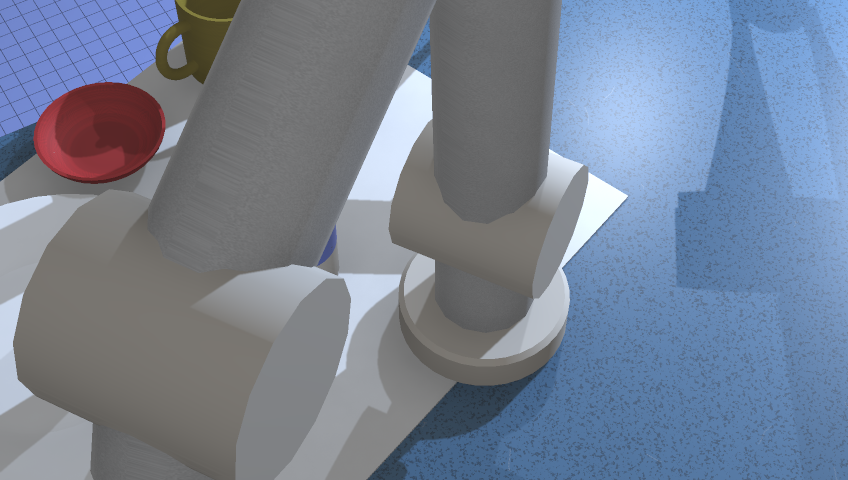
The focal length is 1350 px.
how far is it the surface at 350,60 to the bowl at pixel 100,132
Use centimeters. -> about 64.9 centimeters
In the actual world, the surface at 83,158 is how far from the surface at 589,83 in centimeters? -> about 44.0 centimeters
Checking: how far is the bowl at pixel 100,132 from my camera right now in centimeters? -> about 114.6 centimeters
